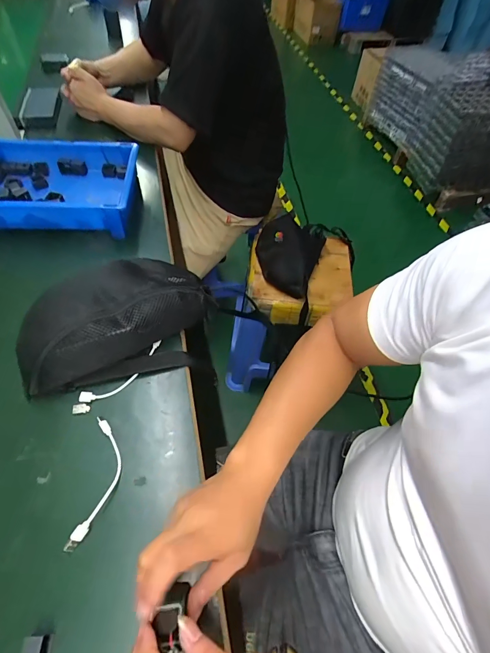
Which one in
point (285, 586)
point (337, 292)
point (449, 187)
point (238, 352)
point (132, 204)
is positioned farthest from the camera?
point (449, 187)

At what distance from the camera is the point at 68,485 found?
1.291 ft

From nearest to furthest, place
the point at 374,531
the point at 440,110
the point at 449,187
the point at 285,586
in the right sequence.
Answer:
the point at 374,531 < the point at 285,586 < the point at 440,110 < the point at 449,187

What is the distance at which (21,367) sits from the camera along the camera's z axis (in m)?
0.440

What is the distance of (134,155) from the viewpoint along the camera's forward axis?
64.7 centimetres

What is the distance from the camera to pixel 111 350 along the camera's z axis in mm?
453

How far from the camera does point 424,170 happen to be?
5.942 feet

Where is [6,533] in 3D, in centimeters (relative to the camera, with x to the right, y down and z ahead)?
(-25.5, 22.1, 36.2)

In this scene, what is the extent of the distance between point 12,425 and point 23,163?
21.39 inches

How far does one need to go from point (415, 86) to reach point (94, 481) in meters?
2.129

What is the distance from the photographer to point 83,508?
1.238 ft

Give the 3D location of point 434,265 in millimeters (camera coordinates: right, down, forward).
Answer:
(162, -53, 290)

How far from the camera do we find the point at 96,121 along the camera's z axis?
33.48 inches

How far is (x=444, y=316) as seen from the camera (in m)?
0.284

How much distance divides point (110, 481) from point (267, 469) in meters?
0.184

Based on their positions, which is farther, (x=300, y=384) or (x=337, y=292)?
(x=337, y=292)

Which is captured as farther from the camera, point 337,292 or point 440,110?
point 440,110

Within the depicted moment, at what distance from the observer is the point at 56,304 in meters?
0.461

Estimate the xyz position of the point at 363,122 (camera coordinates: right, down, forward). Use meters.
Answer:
(0.810, -1.401, 2.322)

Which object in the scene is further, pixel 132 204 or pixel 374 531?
pixel 132 204

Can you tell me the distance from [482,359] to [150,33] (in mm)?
1124

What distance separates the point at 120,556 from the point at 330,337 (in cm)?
34.3

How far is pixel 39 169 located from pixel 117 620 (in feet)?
2.479
